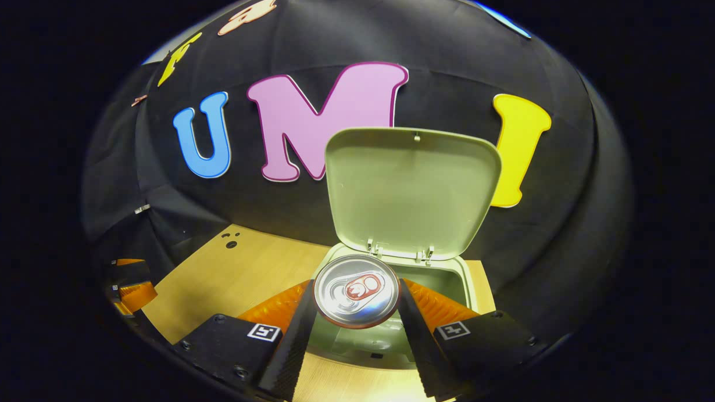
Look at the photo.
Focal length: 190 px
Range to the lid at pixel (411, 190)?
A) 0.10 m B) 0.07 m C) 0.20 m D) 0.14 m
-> C
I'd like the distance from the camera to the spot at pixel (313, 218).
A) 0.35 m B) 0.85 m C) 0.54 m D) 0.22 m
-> C
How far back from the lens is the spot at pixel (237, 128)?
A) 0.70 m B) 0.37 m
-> B
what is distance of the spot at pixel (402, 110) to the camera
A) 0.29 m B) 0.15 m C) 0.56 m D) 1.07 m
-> A
